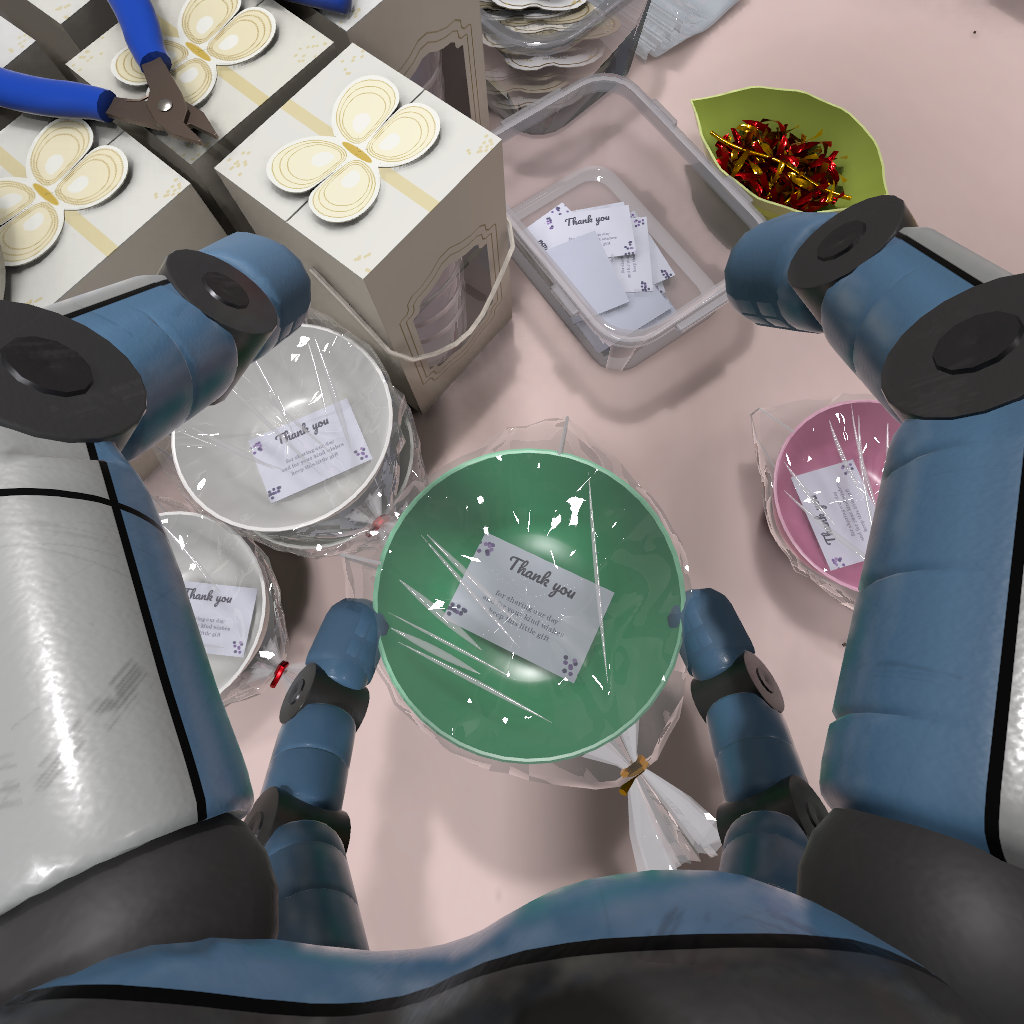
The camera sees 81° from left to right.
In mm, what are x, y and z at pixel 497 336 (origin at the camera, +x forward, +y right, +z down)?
(318, -8, -93)

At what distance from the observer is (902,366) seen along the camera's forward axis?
63 millimetres

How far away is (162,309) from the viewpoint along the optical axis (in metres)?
0.074

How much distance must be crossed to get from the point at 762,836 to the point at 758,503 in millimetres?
204

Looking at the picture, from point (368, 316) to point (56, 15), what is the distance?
0.170 metres

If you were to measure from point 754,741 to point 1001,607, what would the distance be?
0.099 meters

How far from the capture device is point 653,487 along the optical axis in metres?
0.294

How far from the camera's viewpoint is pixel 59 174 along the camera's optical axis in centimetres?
21.3

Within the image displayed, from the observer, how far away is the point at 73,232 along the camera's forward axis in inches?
8.18

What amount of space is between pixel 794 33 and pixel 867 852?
0.470 metres

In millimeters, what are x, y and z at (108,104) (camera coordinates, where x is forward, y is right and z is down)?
(212, -143, -144)

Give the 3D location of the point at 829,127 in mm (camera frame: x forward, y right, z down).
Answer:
(311, 165, -199)

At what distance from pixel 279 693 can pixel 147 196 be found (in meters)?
0.206

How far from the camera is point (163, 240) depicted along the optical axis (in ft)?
0.713

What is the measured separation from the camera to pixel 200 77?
0.728ft

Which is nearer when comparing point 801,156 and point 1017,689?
point 1017,689

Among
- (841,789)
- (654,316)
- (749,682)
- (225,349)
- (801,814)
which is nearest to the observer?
(841,789)

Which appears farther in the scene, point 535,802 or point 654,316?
point 654,316

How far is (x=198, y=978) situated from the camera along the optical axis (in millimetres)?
35

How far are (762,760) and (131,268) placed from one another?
25.1 centimetres

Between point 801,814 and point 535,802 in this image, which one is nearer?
point 801,814

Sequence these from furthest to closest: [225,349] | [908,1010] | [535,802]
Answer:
1. [535,802]
2. [225,349]
3. [908,1010]

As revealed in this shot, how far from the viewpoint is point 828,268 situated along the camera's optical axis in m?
0.083
